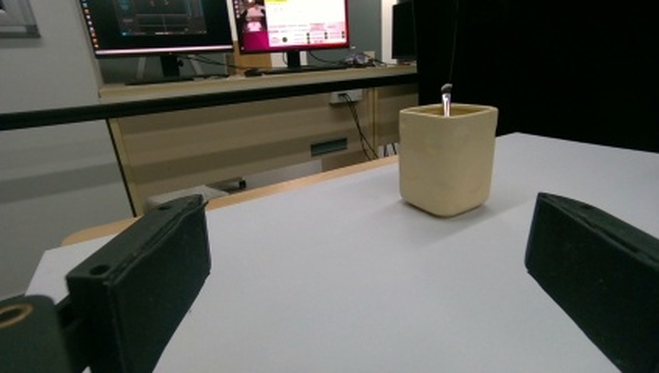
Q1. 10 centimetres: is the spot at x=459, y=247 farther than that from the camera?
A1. Yes.

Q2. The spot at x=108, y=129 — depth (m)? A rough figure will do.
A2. 1.19 metres.

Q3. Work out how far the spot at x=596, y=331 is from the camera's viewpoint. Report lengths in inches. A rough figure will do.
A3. 3 inches.

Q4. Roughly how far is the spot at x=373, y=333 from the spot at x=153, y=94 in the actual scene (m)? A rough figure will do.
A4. 1.28 metres.

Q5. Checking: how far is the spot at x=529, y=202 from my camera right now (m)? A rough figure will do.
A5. 0.38 metres.

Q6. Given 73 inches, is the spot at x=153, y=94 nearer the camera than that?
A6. Yes.

